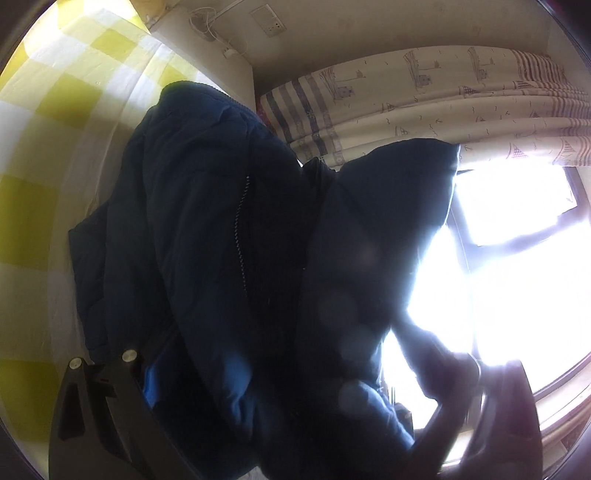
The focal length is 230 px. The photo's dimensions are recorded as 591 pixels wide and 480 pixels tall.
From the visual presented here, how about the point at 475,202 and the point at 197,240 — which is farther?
the point at 475,202

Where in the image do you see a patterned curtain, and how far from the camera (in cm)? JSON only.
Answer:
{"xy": [443, 99], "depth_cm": 61.5}

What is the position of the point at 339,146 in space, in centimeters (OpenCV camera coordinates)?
(16.3, -35.0, 76.4)

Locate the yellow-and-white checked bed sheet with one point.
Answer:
(48,122)

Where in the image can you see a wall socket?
(267,22)

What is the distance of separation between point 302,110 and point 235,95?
0.992 feet

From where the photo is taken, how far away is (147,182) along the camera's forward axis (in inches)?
4.31

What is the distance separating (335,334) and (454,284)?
1062mm

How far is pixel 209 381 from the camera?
0.265ft

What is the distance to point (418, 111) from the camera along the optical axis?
2.093ft

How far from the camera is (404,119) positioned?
0.654 metres

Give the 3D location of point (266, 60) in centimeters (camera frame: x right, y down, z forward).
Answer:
(-13.9, -88.7, 84.5)

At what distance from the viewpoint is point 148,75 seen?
0.188 metres

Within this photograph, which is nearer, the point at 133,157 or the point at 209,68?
the point at 133,157

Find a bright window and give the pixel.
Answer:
(517, 277)

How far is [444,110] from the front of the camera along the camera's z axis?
0.591 m

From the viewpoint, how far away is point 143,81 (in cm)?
18.1

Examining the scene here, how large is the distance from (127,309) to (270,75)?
4.049ft

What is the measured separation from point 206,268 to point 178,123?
0.300 ft

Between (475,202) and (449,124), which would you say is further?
(475,202)

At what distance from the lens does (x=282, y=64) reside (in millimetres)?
879
